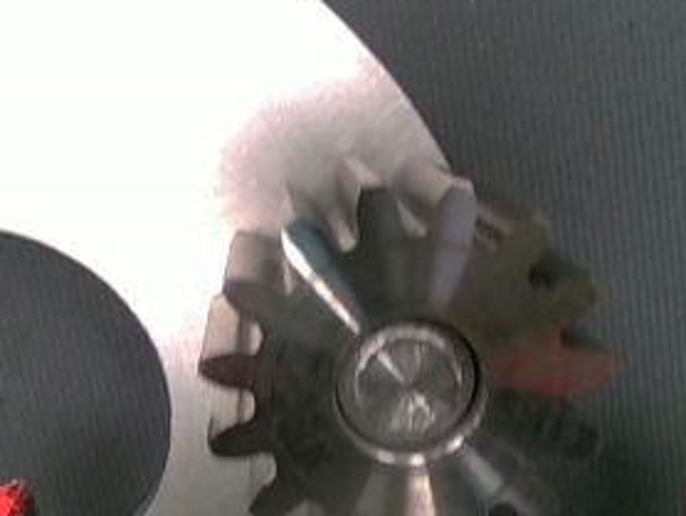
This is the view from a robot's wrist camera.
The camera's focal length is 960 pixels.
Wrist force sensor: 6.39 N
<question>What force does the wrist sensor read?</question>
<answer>6.39 N</answer>
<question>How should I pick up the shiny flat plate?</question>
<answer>By its edges, avoiding scratches</answer>
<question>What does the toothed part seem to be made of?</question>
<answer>Shiny metal</answer>
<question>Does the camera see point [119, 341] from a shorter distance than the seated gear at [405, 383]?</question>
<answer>No</answer>
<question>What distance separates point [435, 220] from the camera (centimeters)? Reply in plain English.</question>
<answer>That's 9.2 cm.</answer>
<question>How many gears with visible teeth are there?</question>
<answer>One</answer>
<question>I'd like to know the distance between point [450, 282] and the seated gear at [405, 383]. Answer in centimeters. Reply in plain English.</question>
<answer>I'd say 1.1 cm.</answer>
